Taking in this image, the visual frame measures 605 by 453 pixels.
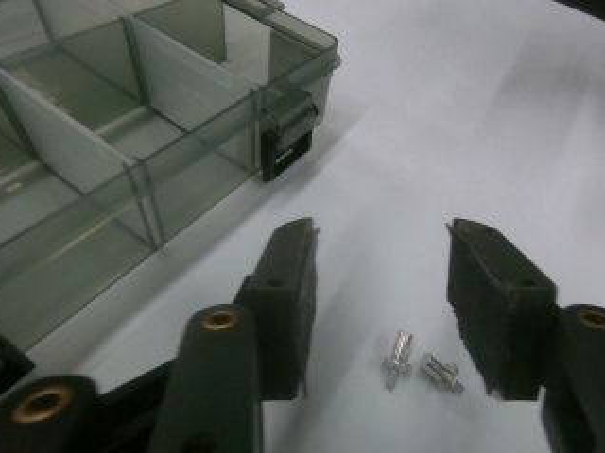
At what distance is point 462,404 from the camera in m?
0.121

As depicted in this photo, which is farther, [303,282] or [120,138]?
[120,138]

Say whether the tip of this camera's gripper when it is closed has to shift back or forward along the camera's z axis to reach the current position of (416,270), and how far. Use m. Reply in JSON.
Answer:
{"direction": "forward", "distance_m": 0.037}

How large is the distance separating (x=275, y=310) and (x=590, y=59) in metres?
0.316

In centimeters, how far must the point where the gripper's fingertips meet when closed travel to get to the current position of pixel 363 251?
4.1

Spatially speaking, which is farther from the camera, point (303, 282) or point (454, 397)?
point (454, 397)

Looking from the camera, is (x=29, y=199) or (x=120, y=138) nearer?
(x=29, y=199)

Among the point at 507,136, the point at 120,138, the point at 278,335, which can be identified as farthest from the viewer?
the point at 507,136

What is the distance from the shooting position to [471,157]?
0.630ft

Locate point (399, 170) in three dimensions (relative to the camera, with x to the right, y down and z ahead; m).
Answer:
(0.044, -0.025, 0.182)

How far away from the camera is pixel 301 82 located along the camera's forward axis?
0.496 ft

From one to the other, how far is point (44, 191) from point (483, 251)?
0.148 metres

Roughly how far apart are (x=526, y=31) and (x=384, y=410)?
0.295 meters

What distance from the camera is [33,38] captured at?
0.647ft

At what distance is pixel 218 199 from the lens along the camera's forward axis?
15.6cm

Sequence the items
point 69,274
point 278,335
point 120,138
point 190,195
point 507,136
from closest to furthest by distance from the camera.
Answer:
point 278,335
point 69,274
point 190,195
point 120,138
point 507,136

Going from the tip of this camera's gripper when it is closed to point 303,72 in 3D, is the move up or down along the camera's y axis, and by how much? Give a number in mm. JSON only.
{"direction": "up", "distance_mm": 64}

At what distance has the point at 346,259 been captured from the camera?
15.0cm

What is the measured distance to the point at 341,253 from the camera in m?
0.151

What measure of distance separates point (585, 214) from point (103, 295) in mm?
199

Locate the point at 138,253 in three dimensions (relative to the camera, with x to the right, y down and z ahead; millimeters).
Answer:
(-52, 9, 136)

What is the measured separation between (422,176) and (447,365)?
8.7 centimetres

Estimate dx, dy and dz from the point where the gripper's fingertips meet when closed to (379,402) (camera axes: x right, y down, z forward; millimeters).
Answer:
(2, 45, 8)

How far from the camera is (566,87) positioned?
0.242 m

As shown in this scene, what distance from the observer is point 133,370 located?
0.121 m

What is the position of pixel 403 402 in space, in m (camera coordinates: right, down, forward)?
(0.031, 0.053, 0.120)

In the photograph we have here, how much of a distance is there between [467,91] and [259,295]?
0.673 ft
